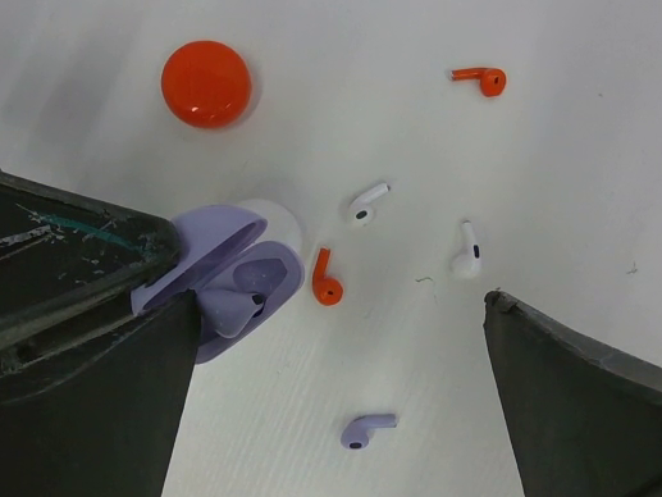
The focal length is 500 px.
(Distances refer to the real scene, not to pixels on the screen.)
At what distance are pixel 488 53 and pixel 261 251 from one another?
0.717 ft

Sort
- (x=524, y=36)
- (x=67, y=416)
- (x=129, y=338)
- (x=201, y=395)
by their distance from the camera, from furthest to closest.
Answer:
1. (x=524, y=36)
2. (x=201, y=395)
3. (x=129, y=338)
4. (x=67, y=416)

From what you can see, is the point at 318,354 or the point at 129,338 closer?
the point at 129,338

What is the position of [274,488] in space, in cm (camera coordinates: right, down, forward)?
(-3.1, 13.2, 27.5)

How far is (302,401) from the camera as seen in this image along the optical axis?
0.279 meters

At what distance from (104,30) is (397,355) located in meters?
0.253

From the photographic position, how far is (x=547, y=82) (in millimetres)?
296

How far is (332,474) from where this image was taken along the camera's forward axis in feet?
0.906

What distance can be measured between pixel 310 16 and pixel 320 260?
0.146 m

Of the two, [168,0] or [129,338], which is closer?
[129,338]

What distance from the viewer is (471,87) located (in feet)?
0.968

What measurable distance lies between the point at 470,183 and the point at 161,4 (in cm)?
21.0

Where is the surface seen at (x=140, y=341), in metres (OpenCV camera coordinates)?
(-0.040, 0.020, 0.107)

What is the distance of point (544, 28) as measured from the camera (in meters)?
0.299

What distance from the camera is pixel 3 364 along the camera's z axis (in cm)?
15.2

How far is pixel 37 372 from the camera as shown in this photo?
8.9 centimetres

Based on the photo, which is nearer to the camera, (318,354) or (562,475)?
(562,475)

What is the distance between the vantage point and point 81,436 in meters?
0.084

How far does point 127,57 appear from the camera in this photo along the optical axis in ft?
0.955

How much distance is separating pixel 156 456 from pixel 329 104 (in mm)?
223

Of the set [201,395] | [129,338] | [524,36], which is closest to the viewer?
[129,338]

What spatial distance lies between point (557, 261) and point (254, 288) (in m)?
0.205

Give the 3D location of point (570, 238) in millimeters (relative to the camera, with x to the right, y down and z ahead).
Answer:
(142, -6, 290)
